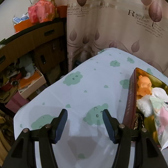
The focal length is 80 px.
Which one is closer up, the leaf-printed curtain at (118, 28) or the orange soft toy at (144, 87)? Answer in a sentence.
Comparing the leaf-printed curtain at (118, 28) and the orange soft toy at (144, 87), the smaller distance from the camera belongs to the orange soft toy.
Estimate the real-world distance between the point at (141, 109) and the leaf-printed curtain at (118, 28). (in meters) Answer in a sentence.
The 3D distance between the point at (141, 109) and the leaf-printed curtain at (118, 28) comes to 0.467 m.
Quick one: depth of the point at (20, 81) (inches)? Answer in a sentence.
Measured from the camera, the point at (20, 81) is 23.1 in away.
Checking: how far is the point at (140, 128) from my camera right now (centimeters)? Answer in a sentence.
In this image, the depth of the point at (140, 128) is roughly 11.3 cm.
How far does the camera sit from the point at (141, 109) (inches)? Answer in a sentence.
Looking through the camera, the point at (141, 109) is about 5.5 in away.
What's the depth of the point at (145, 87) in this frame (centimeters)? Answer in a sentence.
From where the picture was taken, the point at (145, 87) is about 17.6 cm away.
